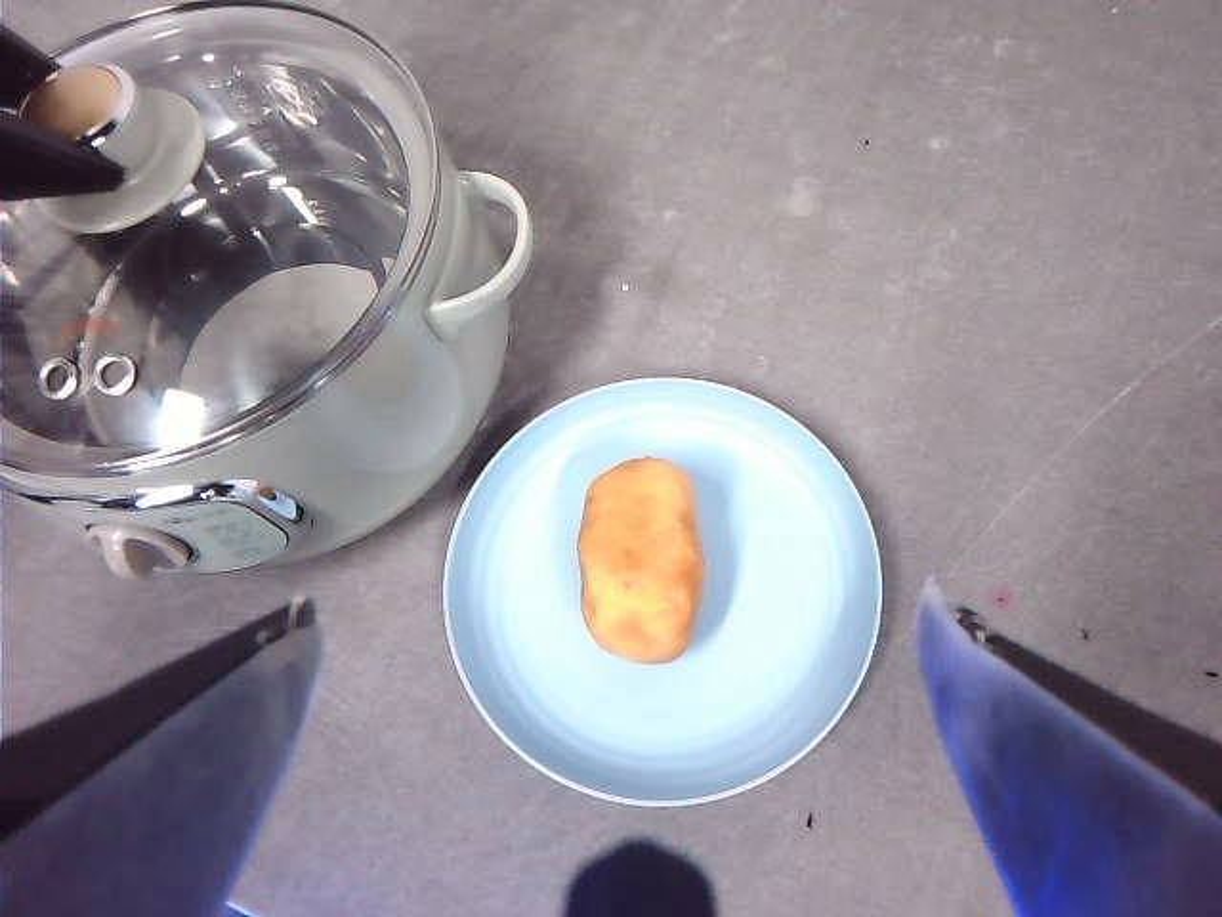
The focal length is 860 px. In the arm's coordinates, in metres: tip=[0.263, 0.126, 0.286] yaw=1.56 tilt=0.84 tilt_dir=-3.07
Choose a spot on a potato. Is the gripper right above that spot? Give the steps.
Potato: at (638, 543)
Going straight down, the gripper lands at: (669, 795)
Error right in the picture ~ -0.011 m
Error up in the picture ~ 0.096 m
Picture right, in the arm's axes = (cos(yaw), sin(yaw)) = (cos(1.56), sin(1.56)) = (0.011, 1.000)
Picture up, in the arm's axes = (-sin(yaw), cos(yaw)) = (-1.000, 0.011)
Move = error right * picture right + error up * picture up = -0.011 * (0.011, 1.000) + 0.096 * (-1.000, 0.011) = (-0.096, -0.010) m
Goal = tip + move = (0.263, 0.126) + (-0.096, -0.010) = (0.167, 0.116) m
Distance to move = sqrt((-0.096)**2 + (-0.010)**2) = 0.097 m
Lined up (within 0.02 m)? 0.097 >= 0.02, so no
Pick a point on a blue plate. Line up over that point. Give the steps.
Blue plate: at (697, 726)
Going straight down, the gripper lands at: (669, 795)
Error right in the picture ~ 0.013 m
Error up in the picture ~ 0.030 m
Picture right, in the arm's axes = (cos(yaw), sin(yaw)) = (cos(1.56), sin(1.56)) = (0.011, 1.000)
Picture up, in the arm's axes = (-sin(yaw), cos(yaw)) = (-1.000, 0.011)
Move = error right * picture right + error up * picture up = 0.013 * (0.011, 1.000) + 0.030 * (-1.000, 0.011) = (-0.030, 0.013) m
Goal = tip + move = (0.263, 0.126) + (-0.030, 0.013) = (0.233, 0.139) m
Distance to move = sqrt((-0.030)**2 + 0.013**2) = 0.033 m
Lined up before the move (within 0.02 m)? 0.033 >= 0.02, so no
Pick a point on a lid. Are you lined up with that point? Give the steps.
Lid: at (163, 335)
Going straight down, the gripper lands at: (669, 795)
Error right in the picture ~ -0.268 m
Error up in the picture ~ 0.227 m
Picture right, in the arm's axes = (cos(yaw), sin(yaw)) = (cos(1.56), sin(1.56)) = (0.011, 1.000)
Picture up, in the arm's axes = (-sin(yaw), cos(yaw)) = (-1.000, 0.011)
Move = error right * picture right + error up * picture up = -0.268 * (0.011, 1.000) + 0.227 * (-1.000, 0.011) = (-0.230, -0.266) m
Goal = tip + move = (0.263, 0.126) + (-0.230, -0.266) = (0.033, -0.140) m
Distance to move = sqrt((-0.230)**2 + (-0.266)**2) = 0.352 m
Lined up (within 0.02 m)? 0.352 >= 0.02, so no
